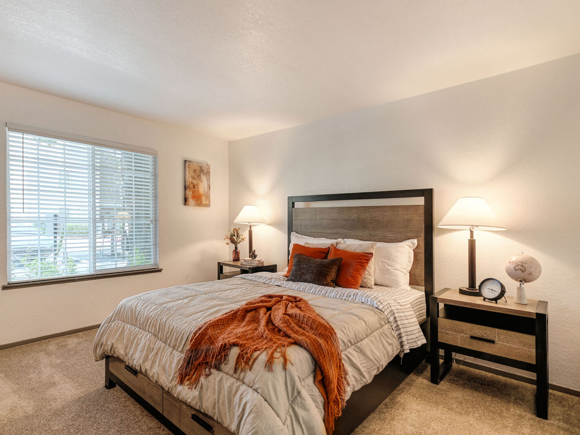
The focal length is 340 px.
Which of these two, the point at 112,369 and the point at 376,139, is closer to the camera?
the point at 112,369

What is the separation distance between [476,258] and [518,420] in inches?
48.9

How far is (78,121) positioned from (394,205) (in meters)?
3.43

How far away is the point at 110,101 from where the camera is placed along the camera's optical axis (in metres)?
3.38

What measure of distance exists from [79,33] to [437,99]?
9.88 ft

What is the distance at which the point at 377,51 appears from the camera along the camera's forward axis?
256 centimetres

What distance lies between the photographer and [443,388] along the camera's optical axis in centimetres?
266

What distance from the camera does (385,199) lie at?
361 cm

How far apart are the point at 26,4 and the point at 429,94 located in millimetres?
3231

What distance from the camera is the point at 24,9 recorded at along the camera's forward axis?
6.10ft

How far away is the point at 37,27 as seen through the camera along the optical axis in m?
2.03

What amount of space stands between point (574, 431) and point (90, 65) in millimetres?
4128

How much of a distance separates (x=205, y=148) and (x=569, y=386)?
443 cm

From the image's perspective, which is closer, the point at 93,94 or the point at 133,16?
the point at 133,16

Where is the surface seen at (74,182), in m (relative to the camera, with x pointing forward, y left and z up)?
(3.42, 2.34, 0.37)

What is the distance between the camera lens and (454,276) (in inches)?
126

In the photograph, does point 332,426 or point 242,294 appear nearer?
point 332,426

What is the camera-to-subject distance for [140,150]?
3.97 m

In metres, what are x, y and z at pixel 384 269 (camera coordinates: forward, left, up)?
(3.16, -0.83, -0.47)

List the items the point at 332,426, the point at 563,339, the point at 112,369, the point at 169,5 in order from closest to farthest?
the point at 332,426 → the point at 169,5 → the point at 112,369 → the point at 563,339

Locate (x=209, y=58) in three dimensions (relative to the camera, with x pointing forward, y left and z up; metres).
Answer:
(2.55, 0.63, 1.23)

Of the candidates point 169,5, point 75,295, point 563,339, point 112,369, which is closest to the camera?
point 169,5

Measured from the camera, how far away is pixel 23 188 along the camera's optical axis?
302 cm
